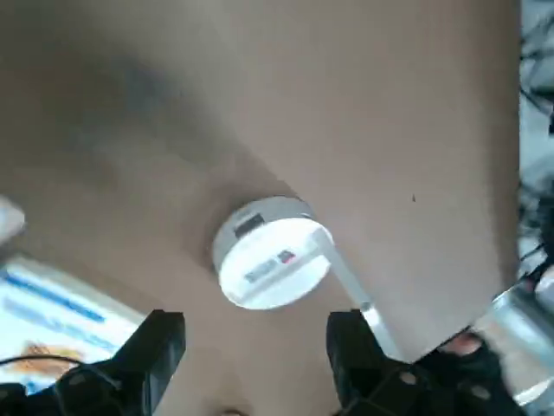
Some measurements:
- How far from the camera would you say the spot at pixel column 189, row 263 is, in meters?
- 0.328 m
- How far is the switch at column 269, row 266 from me, looking through this camera, in meters?
- 0.330 m
- Measure how far the spot at pixel column 297, row 59 and the switch at column 269, row 266 are from each other. Give it in meters.
- 0.187 m
- Which lies at a shorter distance from the camera: the spot at pixel column 188, row 385 or the spot at pixel column 297, row 59?
- The spot at pixel column 297, row 59
- How far away does the spot at pixel column 183, row 289 sit from the point where this was shot, in meters?
- 0.344 m
- Looking at this photo, is the spot at pixel column 446, row 50 farther from the camera than the spot at pixel column 404, row 374? (yes/no)
- Yes
- I'd like the distance from the camera to the spot at pixel column 423, row 306. Give it in meters.
- 0.556 m
